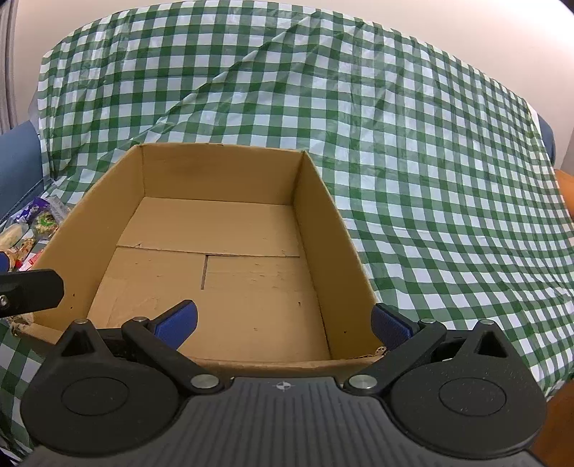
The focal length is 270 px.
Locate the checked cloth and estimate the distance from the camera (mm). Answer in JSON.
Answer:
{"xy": [431, 180], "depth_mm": 569}

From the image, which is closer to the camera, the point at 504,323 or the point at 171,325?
the point at 171,325

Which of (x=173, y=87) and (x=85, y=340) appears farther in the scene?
(x=173, y=87)

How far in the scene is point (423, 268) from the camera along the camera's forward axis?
0.426 meters

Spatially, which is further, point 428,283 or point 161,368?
point 428,283

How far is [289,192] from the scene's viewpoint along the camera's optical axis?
17.68 inches

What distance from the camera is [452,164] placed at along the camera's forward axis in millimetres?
581

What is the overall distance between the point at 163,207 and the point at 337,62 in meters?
0.515

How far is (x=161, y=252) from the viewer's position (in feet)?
1.096

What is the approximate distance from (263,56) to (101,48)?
0.430m

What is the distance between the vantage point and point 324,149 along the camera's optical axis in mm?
541

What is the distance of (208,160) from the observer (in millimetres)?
399

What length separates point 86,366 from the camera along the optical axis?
5.1 centimetres

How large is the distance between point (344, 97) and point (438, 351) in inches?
24.02

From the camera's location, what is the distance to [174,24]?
447mm

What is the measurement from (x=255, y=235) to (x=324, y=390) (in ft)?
1.118

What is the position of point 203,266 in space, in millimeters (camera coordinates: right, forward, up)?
(-102, 327, -32)

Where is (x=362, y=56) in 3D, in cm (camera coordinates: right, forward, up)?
(19.7, 53.7, 46.2)
